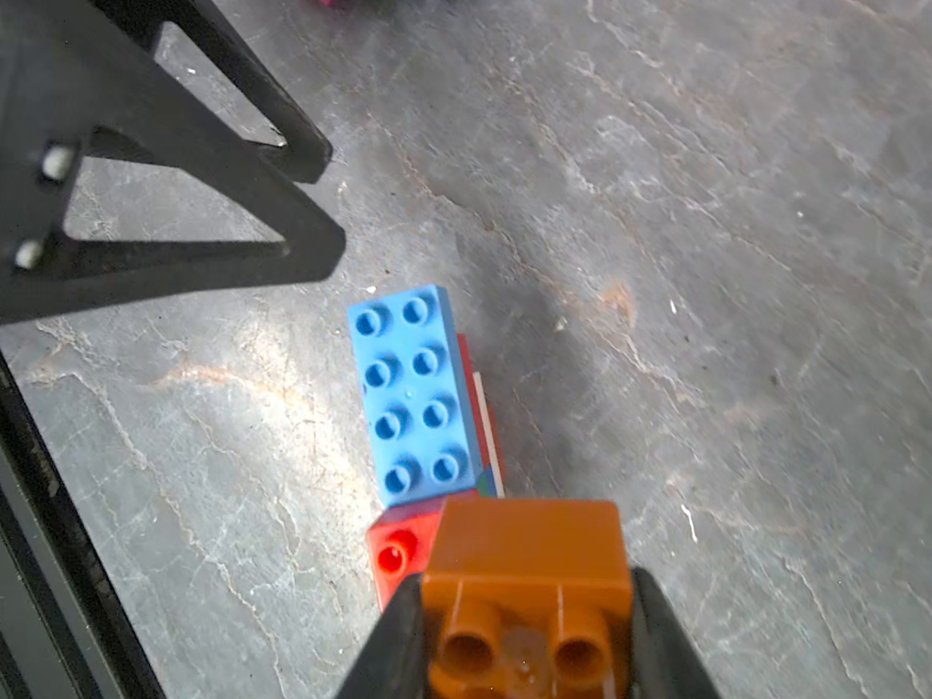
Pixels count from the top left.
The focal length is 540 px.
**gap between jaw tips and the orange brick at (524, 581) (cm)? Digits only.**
1.8

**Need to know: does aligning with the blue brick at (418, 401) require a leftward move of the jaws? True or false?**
True

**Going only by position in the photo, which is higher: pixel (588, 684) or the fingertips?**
The fingertips

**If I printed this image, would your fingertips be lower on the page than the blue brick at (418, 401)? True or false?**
True

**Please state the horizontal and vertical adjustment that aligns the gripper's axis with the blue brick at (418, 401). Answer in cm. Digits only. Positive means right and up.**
[-3.6, -2.2]

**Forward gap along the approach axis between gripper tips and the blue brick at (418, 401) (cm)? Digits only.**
8.1

